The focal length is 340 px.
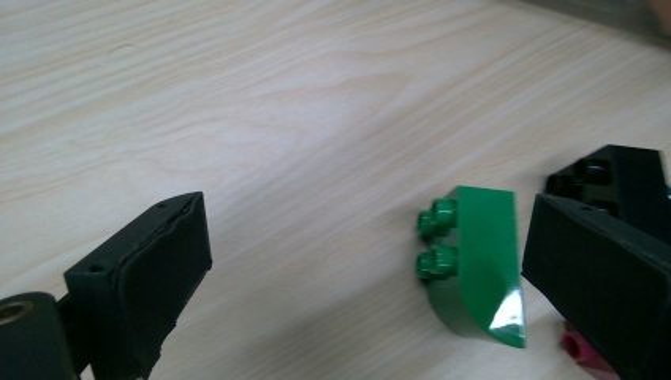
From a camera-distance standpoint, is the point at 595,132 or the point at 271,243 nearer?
the point at 271,243

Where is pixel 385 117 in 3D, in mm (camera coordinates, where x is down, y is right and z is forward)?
(-33, 22, 155)

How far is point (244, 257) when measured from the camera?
0.132 m

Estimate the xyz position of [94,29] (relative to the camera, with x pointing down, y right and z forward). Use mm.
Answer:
(-76, -114, 161)

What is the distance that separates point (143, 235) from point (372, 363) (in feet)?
0.299

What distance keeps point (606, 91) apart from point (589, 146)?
35 millimetres

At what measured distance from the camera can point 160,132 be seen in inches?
5.76

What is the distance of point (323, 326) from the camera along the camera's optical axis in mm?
125

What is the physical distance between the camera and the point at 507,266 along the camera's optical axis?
0.350 ft

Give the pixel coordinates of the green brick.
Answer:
(477, 265)

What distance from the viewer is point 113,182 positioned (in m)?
0.138

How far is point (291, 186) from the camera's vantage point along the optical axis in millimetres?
142

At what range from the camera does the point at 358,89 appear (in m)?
0.158

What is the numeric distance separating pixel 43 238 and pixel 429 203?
5.97 inches

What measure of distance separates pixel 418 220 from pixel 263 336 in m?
0.072

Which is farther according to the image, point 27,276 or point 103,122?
point 103,122

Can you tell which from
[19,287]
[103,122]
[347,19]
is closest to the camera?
[19,287]

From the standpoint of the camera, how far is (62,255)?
5.06 inches
